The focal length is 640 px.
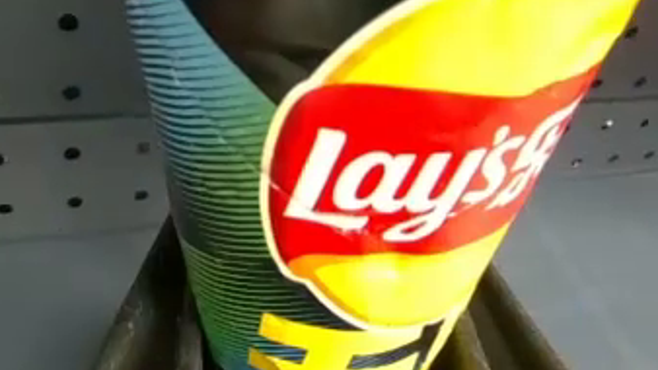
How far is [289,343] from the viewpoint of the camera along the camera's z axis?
7.4 cm

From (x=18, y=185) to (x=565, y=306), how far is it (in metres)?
0.216

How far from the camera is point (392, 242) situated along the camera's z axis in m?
0.062

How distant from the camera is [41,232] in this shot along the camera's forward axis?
23.2 centimetres

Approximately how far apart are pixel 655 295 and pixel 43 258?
0.254 m

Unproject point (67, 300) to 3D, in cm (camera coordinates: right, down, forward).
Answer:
(-9.4, 4.1, 22.1)

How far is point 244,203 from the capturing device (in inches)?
2.40

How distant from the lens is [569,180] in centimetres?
32.6

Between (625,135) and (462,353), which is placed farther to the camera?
(625,135)

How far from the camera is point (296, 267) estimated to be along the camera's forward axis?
6.5cm

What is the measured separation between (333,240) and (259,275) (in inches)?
0.40

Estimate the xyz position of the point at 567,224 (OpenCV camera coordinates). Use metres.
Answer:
(0.106, 0.019, 0.307)

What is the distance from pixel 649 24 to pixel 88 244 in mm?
228

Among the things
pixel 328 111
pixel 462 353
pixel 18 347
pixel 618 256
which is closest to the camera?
pixel 328 111

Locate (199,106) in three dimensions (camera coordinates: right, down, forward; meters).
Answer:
(-0.011, -0.007, 0.056)

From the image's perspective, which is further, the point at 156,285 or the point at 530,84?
the point at 156,285

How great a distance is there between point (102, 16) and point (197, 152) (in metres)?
0.143

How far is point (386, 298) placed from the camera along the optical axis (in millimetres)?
68

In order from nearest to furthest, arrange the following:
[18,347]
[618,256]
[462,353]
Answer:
[462,353] → [18,347] → [618,256]

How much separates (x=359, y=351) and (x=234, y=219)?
0.076 feet

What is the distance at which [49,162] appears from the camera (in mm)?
213

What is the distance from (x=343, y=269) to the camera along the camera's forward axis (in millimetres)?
64

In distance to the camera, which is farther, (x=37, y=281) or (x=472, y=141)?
(x=37, y=281)
